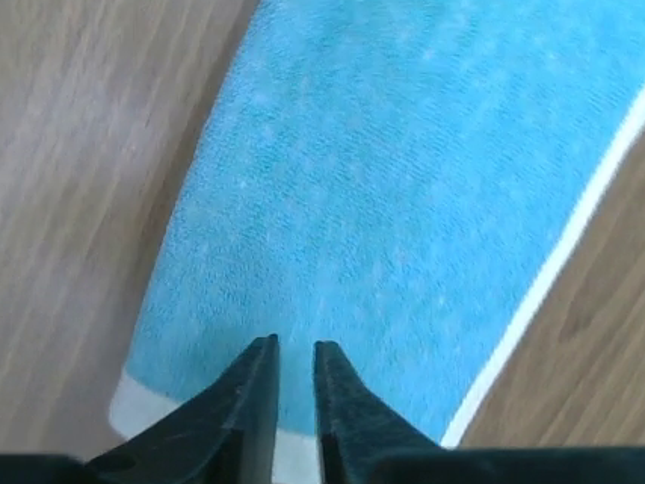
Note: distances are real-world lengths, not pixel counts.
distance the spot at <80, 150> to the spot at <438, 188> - 10.4 cm.
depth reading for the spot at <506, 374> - 21.0 cm.
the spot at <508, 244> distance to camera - 19.0 cm.
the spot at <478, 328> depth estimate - 19.5 cm.
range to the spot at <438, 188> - 18.0 cm.
